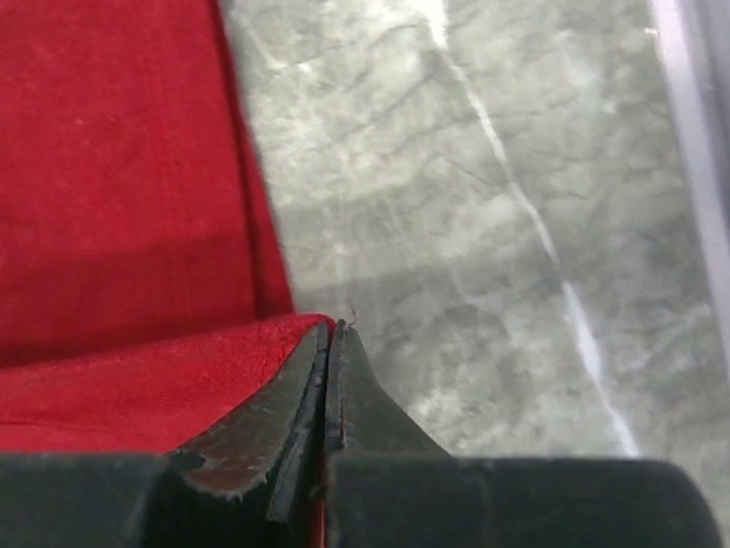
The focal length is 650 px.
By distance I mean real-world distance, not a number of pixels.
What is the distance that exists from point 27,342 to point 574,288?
166mm

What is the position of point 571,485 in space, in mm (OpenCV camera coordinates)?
(10, 11, 33)

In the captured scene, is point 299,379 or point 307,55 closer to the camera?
point 299,379

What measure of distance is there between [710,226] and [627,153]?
0.03 metres

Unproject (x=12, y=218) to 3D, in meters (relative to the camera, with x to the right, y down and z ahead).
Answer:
(-0.104, -0.016, 0.190)

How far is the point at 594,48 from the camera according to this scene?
187mm

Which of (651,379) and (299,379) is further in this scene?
(651,379)

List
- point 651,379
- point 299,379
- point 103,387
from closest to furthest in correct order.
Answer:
1. point 299,379
2. point 103,387
3. point 651,379

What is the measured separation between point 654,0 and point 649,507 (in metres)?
0.19

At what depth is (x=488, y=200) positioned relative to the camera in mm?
195

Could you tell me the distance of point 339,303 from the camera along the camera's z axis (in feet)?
0.66

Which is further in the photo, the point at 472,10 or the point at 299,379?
the point at 472,10

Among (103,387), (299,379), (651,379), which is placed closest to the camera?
(299,379)

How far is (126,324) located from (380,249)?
3.13 inches

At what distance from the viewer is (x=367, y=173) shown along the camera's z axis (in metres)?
0.20

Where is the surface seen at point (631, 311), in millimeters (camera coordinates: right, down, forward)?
(81, 11, 198)

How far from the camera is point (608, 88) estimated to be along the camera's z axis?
18.9 centimetres

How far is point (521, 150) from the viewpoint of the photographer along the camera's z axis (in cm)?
19.2

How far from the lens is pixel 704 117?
0.19 metres

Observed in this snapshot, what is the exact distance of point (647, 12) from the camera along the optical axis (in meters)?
0.18

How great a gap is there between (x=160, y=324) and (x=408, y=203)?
0.08m

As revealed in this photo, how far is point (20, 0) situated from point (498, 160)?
148 millimetres

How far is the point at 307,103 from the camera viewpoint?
0.19 meters
